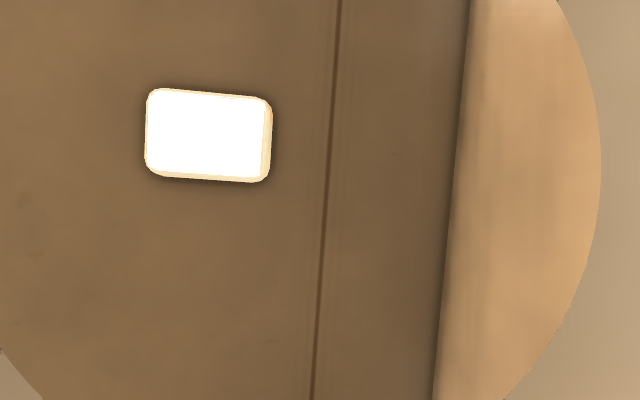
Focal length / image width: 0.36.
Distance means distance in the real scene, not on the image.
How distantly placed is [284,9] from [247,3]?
42 mm

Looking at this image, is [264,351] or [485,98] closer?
[485,98]

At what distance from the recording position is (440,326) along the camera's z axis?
32.0 centimetres

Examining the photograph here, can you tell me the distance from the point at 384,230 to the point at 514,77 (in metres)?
0.199

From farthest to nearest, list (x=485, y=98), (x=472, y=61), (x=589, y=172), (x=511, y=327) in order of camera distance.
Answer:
(x=472, y=61) → (x=485, y=98) → (x=511, y=327) → (x=589, y=172)

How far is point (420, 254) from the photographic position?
1.038 ft

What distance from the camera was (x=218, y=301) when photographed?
0.301m

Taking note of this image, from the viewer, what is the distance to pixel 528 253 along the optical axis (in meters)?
0.205

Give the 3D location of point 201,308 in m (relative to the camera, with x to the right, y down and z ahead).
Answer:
(-0.144, 0.132, 0.300)

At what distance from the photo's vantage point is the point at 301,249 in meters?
0.305

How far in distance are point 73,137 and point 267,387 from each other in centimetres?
37.4

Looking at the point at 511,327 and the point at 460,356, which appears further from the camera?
the point at 460,356

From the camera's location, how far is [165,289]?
29.6cm

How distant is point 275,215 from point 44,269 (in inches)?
10.65

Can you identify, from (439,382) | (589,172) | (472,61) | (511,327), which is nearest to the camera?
(589,172)

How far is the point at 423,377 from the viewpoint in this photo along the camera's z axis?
326mm

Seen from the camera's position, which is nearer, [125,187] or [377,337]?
[125,187]

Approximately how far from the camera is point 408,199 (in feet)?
1.021

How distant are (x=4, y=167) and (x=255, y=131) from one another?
28.3cm

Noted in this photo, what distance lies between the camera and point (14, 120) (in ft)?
0.900

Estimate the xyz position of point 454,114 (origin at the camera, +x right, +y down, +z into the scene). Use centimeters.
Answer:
(16.8, -10.7, 31.0)

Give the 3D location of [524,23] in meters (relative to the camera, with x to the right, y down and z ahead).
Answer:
(0.185, -0.159, 0.224)

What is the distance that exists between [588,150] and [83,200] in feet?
1.535
